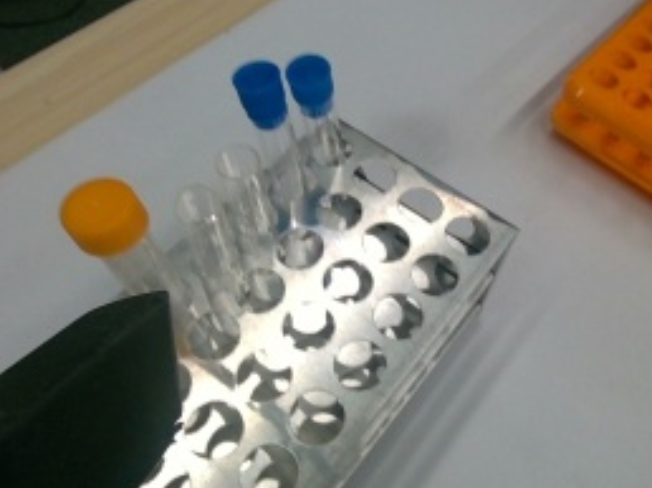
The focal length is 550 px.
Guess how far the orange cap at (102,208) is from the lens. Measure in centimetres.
15.0 centimetres

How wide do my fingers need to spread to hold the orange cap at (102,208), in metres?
0.019 metres

